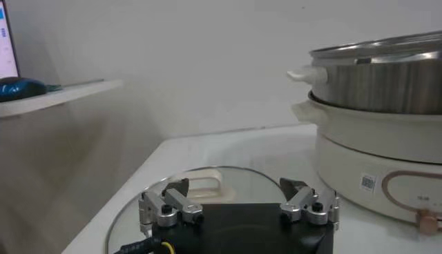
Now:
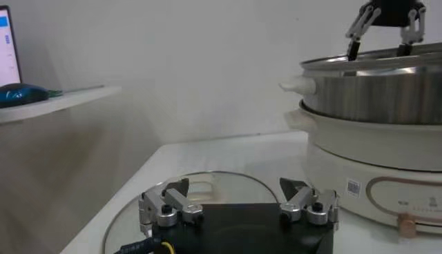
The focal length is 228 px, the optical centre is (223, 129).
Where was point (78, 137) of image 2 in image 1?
[79, 132]
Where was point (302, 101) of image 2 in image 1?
[311, 92]
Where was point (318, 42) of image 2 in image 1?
[324, 32]
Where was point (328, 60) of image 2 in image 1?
[339, 49]
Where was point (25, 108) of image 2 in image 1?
[21, 102]
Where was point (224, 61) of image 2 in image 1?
[227, 52]
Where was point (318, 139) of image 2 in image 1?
[328, 131]
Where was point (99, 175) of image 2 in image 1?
[101, 171]
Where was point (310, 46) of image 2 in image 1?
[316, 36]
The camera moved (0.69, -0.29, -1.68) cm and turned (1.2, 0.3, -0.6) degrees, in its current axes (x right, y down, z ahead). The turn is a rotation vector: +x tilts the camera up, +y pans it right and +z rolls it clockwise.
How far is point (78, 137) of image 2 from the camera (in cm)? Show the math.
In image 1: (79, 132)
Lens distortion: small
Corrected for the turn = (79, 132) rotated by (-1.2, -0.3, 0.6) degrees = (77, 135)
Disparity in y = 135 - 137 = -2 px, too small to triangulate
Depth by eye ≈ 78.3 cm
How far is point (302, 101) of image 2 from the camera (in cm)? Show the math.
In image 1: (311, 92)
Lens distortion: small
Corrected for the turn = (311, 92) rotated by (-1.2, -0.3, 0.6) degrees = (310, 98)
Disparity in x = 310 - 302 = 8 px, too small to triangulate
Depth by eye ≈ 40.0 cm
